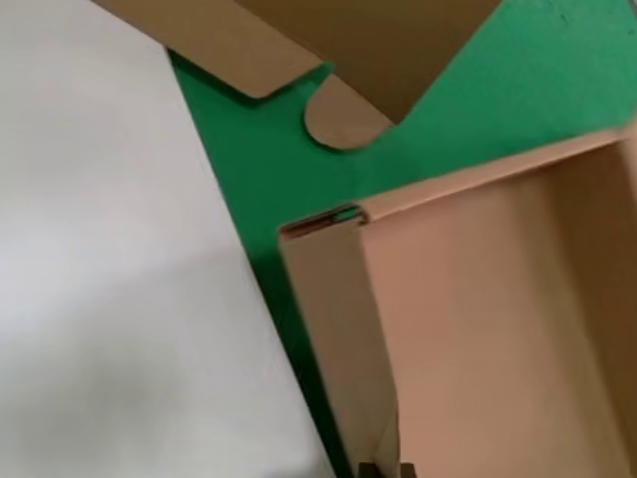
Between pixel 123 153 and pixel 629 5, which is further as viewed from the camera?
pixel 629 5

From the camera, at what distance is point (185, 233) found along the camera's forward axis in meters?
0.24

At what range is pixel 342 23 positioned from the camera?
0.29 m

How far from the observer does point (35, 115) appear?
0.767 feet

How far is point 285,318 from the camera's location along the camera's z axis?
0.25 m

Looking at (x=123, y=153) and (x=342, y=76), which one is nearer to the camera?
(x=123, y=153)

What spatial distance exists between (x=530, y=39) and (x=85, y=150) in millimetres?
395

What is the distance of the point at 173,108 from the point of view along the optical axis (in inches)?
10.53

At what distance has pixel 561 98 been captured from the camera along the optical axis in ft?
1.52

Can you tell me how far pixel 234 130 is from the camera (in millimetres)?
281

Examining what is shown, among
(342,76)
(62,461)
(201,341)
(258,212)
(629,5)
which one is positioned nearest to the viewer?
(62,461)

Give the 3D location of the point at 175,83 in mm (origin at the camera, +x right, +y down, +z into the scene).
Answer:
(-67, -73, 274)

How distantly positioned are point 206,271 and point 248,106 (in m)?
0.10

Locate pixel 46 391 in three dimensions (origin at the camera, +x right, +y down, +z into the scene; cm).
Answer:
(-9.2, 5.2, 19.2)

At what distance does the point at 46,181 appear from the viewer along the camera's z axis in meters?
0.22

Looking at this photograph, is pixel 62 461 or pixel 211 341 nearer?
pixel 62 461

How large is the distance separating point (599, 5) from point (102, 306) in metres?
0.61

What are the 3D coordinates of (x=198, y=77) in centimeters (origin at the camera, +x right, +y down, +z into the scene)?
(-5.8, -7.9, 28.4)

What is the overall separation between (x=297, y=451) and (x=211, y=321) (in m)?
0.06

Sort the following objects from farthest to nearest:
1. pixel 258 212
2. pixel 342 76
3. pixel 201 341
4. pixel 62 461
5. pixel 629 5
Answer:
pixel 629 5
pixel 342 76
pixel 258 212
pixel 201 341
pixel 62 461

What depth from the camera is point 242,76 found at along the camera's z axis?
0.29m

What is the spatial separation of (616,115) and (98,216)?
0.47 m

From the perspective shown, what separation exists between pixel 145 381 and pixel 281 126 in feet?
0.49
